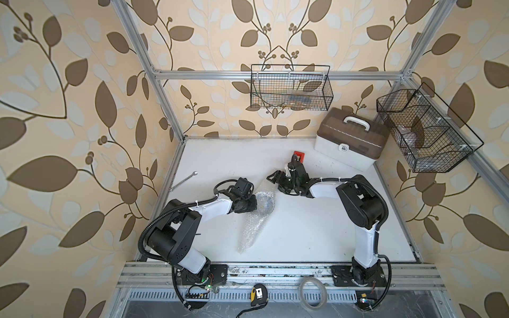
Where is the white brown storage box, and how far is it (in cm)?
(355, 140), 93.1 cm
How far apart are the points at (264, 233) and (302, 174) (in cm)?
31.0
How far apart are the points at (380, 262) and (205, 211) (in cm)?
59.6
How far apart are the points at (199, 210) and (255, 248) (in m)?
0.427
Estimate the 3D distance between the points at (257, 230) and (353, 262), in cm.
37.1
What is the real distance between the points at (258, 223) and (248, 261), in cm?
15.3
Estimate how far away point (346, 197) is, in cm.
53.9
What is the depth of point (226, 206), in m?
0.634
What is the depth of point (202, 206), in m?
0.531
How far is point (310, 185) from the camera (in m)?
0.721
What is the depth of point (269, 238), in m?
0.843
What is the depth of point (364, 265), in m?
0.631
